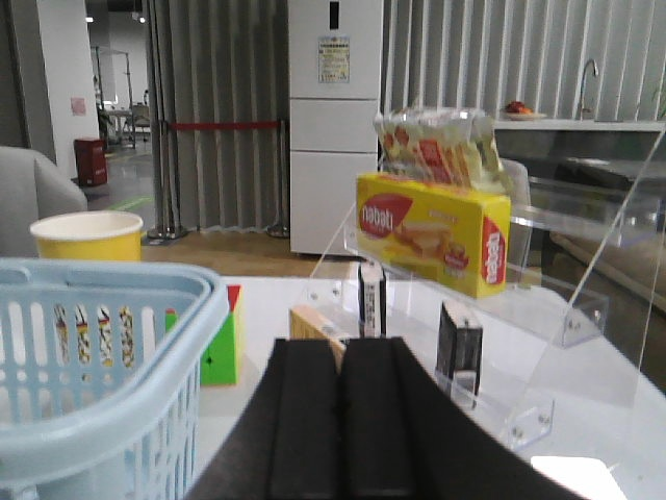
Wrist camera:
> Please identify which of point (x=215, y=389) and point (x=261, y=326) is nearest the camera. Answer in a sentence.
Of point (x=215, y=389) and point (x=261, y=326), the camera is closer to point (x=215, y=389).
> Can you tell how far point (x=40, y=307) is from the camera? Answer in a sentence.
From the lens, point (x=40, y=307) is about 43.4 centimetres away.
> Along the viewing direction, how far away is point (x=444, y=181)? Answer in a sentence.
Point (x=444, y=181) lies at roughly 55.1 centimetres from the camera.
> What's the range from the camera to point (x=51, y=164)? Answer in a sentence.
Point (x=51, y=164) sits 166.6 centimetres from the camera.
> From this vantage point, how far off is point (x=87, y=439)? Answer in a sentence.
The estimated depth of point (x=87, y=439) from the camera is 22.9 centimetres.
> What distance separates point (x=486, y=294) from the camera? Answer in a sentence.
The distance between the camera and point (x=486, y=294) comes out to 47.8 centimetres.
